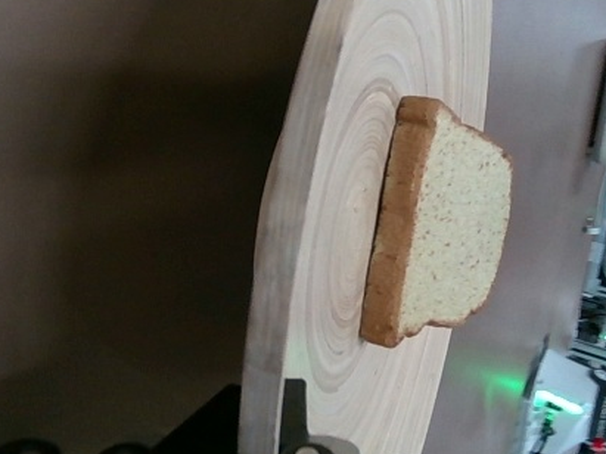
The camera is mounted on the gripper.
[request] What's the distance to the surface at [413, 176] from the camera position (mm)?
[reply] Roughly 213 mm
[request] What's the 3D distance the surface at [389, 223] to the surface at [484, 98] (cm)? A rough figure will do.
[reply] Roughly 12 cm
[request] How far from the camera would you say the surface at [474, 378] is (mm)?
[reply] Roughly 683 mm
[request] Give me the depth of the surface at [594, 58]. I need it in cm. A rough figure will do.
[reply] Roughly 101 cm
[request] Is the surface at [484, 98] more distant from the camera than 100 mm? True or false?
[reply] True
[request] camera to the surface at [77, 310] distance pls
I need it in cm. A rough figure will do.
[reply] Roughly 17 cm
